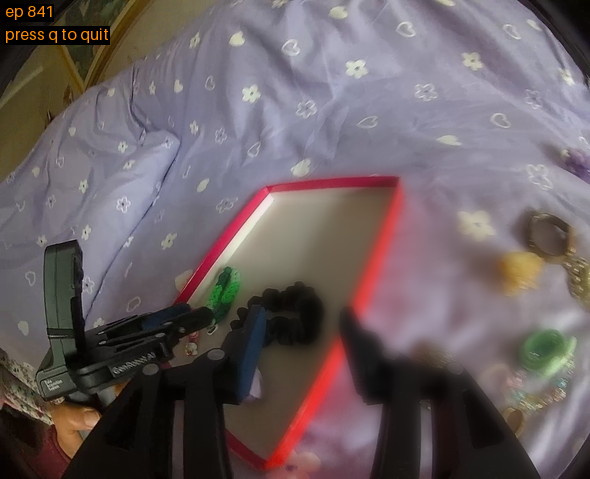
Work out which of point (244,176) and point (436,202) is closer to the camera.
point (436,202)
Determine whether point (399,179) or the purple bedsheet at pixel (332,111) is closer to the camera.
point (399,179)
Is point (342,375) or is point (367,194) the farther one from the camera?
point (367,194)
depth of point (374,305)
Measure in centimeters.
17.3
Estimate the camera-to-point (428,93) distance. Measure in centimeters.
28.8
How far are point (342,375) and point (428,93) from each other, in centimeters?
45.5
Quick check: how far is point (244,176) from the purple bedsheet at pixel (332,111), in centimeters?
21.8
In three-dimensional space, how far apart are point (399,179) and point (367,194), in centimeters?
4.7
